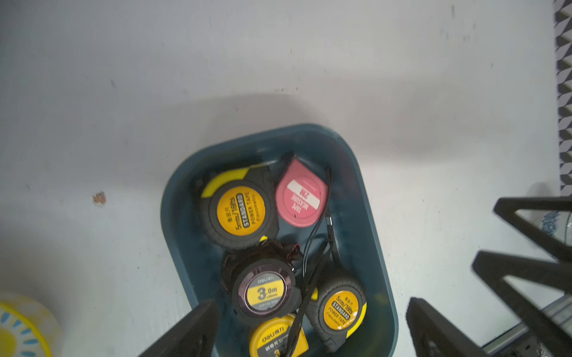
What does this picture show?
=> A dark blue-grey bin holding several tape measures sits on a pale surface, with dark gripper parts at the edges of the view.
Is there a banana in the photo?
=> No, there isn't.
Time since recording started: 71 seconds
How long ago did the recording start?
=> The recording started 71 seconds ago.
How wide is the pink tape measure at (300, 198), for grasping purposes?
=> 5.6 cm.
